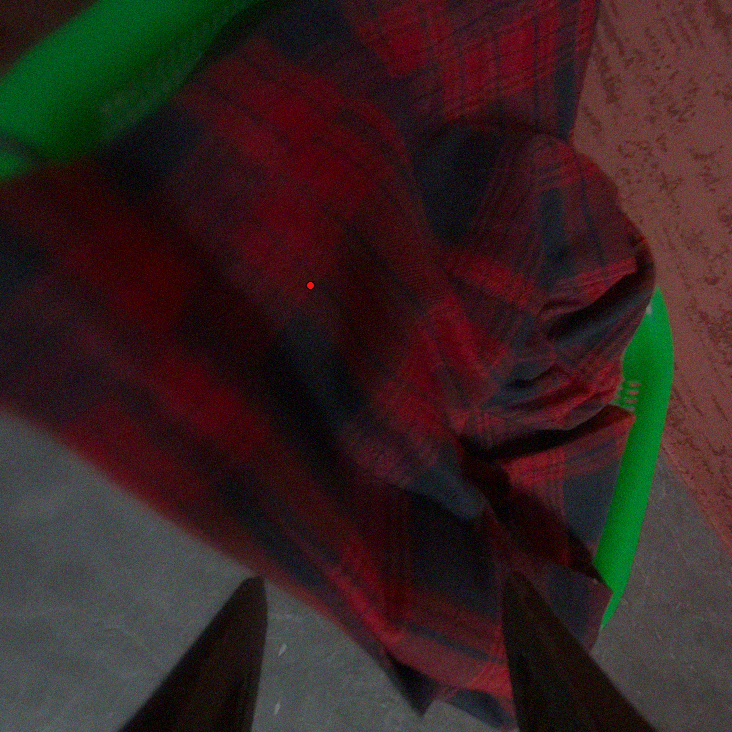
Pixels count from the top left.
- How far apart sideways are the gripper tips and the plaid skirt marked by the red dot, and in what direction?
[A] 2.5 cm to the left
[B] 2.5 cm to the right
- A
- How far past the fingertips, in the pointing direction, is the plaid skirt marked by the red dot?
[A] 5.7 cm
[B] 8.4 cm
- B
